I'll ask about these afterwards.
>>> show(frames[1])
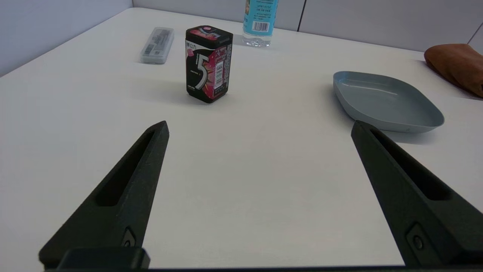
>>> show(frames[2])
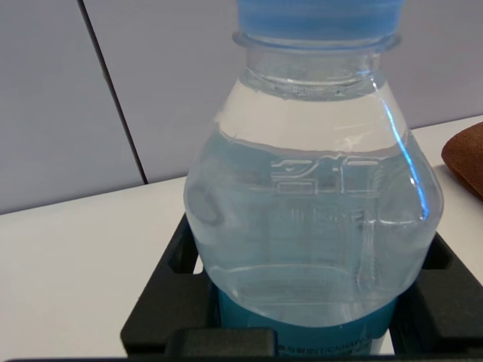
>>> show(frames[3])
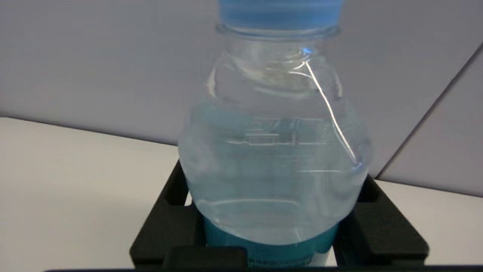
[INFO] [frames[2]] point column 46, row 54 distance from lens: 24.6 cm.
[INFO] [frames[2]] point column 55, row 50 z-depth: 24.6 cm.
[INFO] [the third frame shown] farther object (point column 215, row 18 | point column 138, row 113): Point column 138, row 113.
